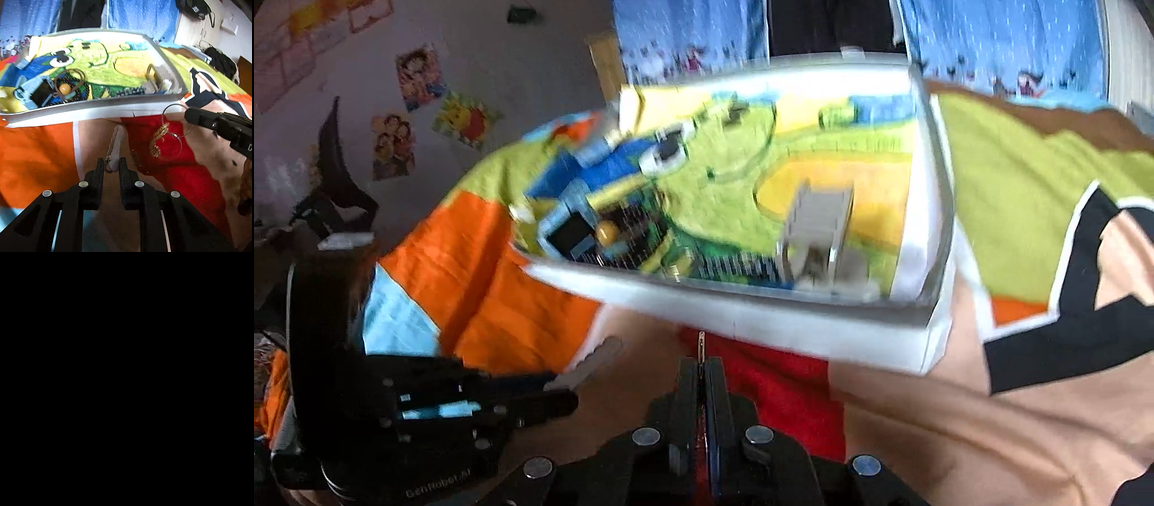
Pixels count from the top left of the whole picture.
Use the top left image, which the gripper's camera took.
[request] Find the distance between the white hair clip at (116, 144) and the camera. No need to be exact.
[reply] approx. 13cm
